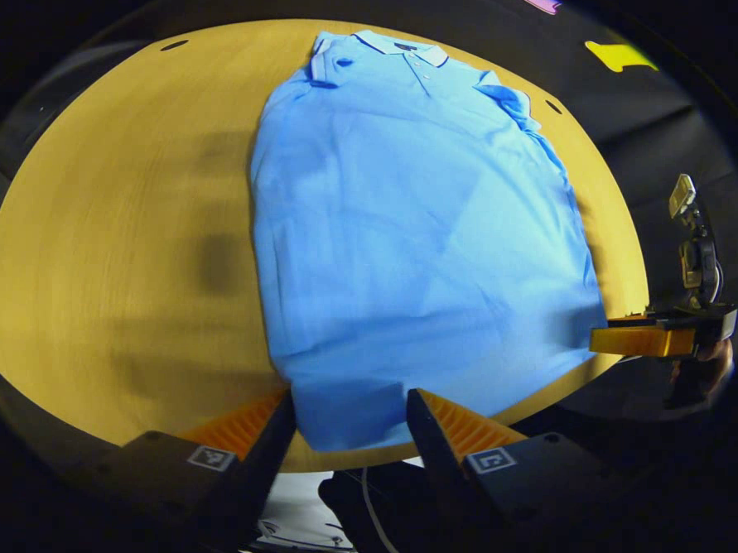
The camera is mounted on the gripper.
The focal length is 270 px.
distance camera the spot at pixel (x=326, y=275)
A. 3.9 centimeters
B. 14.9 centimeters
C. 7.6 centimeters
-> B. 14.9 centimeters
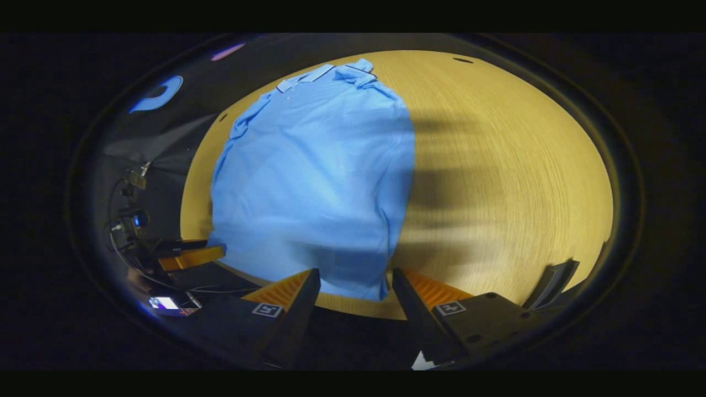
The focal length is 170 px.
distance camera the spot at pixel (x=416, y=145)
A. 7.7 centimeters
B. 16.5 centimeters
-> B. 16.5 centimeters
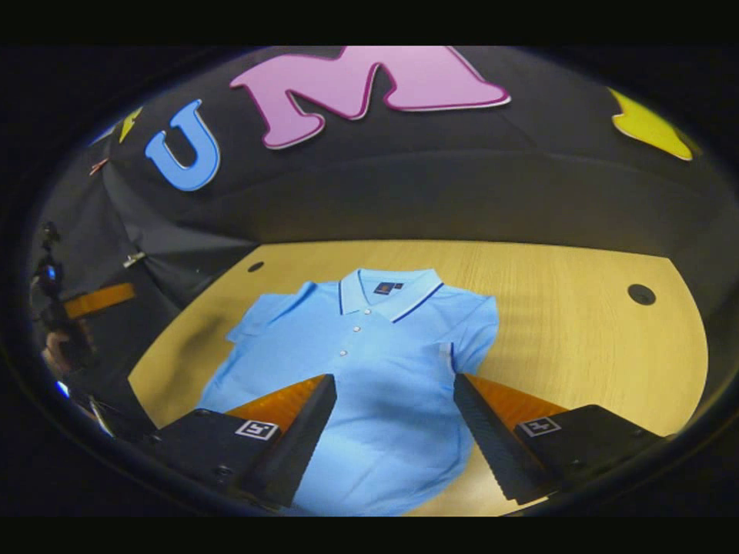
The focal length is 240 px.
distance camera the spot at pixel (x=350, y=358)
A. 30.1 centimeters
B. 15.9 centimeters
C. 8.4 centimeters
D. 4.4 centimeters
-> A. 30.1 centimeters
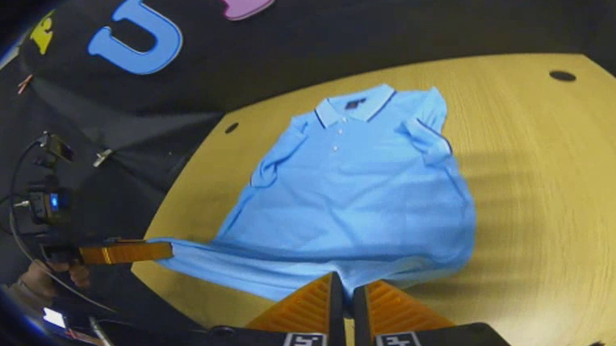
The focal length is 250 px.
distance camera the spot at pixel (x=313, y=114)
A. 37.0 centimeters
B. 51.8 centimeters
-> B. 51.8 centimeters
